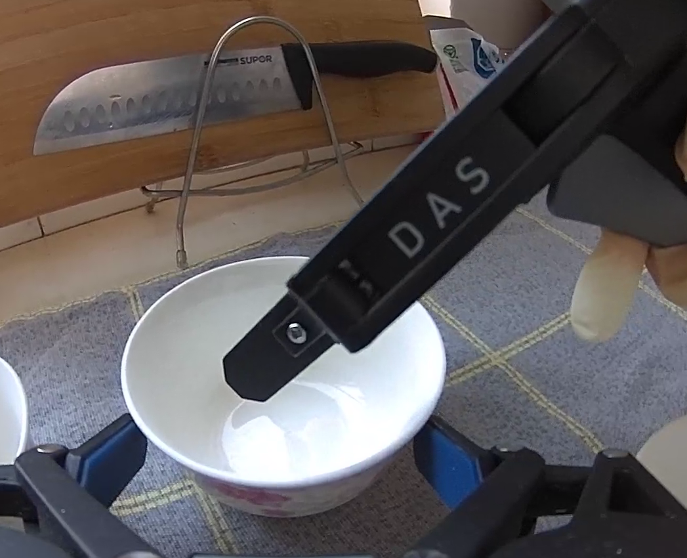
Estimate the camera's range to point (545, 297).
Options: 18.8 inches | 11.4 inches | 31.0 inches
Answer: 11.4 inches
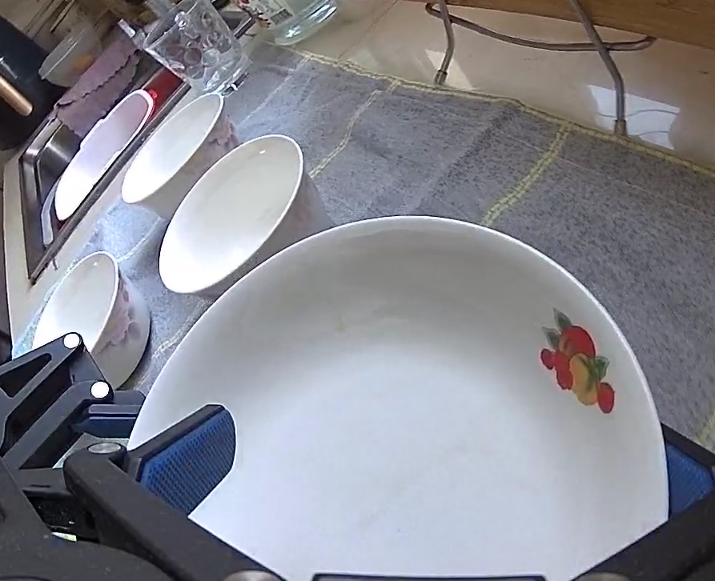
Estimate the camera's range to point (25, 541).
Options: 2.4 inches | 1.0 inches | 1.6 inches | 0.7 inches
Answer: 2.4 inches
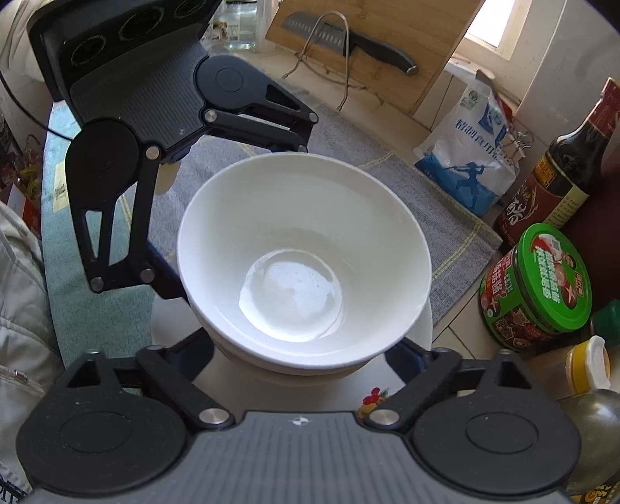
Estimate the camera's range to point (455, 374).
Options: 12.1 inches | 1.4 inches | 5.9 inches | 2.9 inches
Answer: 2.9 inches
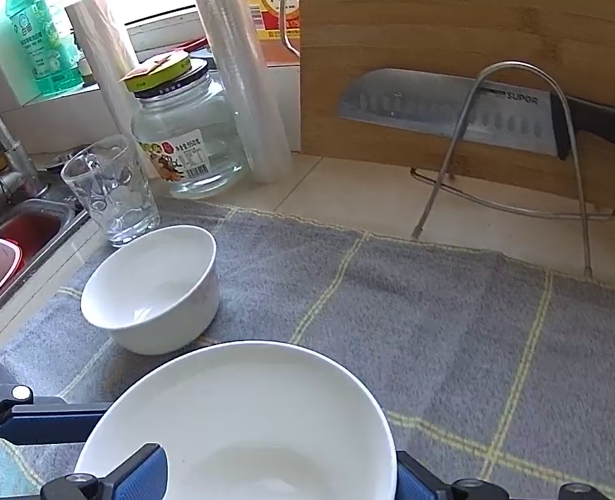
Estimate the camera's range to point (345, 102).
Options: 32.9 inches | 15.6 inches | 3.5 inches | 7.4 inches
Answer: 15.6 inches
